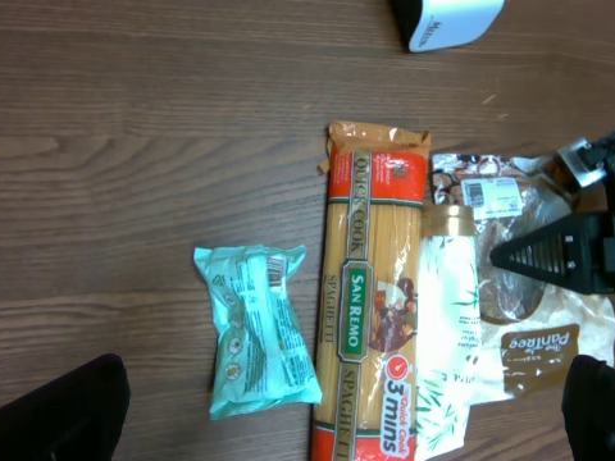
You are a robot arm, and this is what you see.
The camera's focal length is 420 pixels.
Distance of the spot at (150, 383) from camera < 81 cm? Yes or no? Yes.
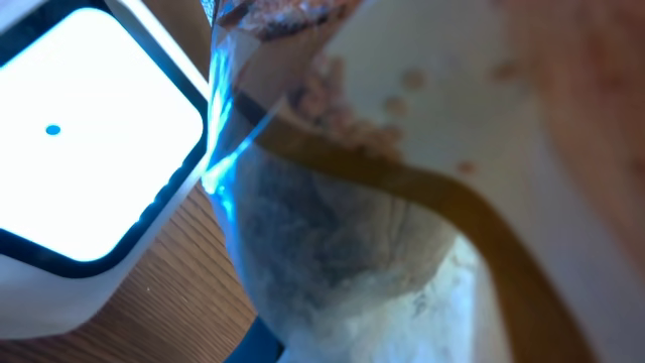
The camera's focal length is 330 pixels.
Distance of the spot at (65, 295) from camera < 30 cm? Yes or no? Yes.
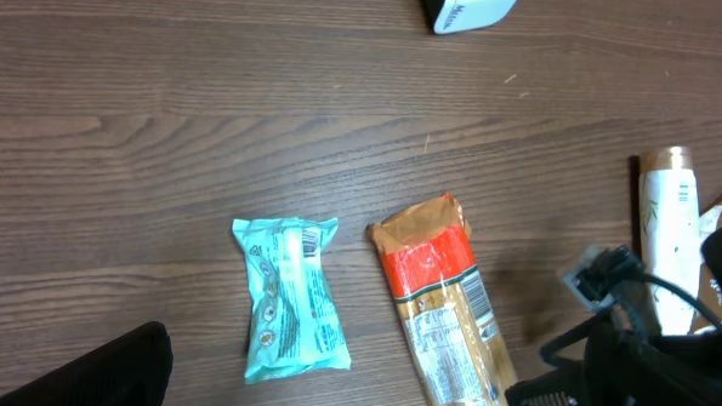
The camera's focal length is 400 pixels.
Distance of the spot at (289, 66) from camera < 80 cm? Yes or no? Yes.
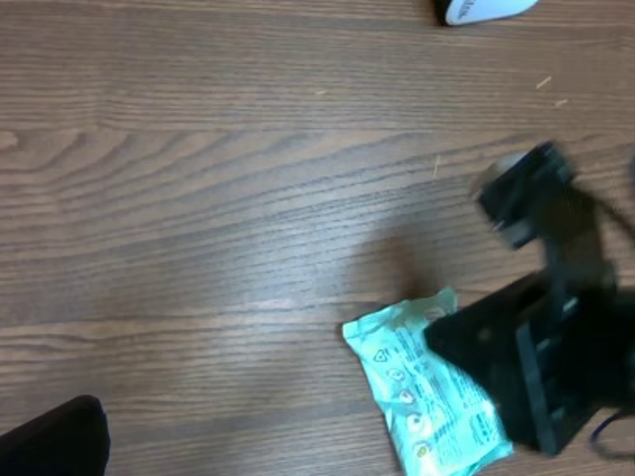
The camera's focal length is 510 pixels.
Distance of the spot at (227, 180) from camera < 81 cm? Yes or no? Yes.
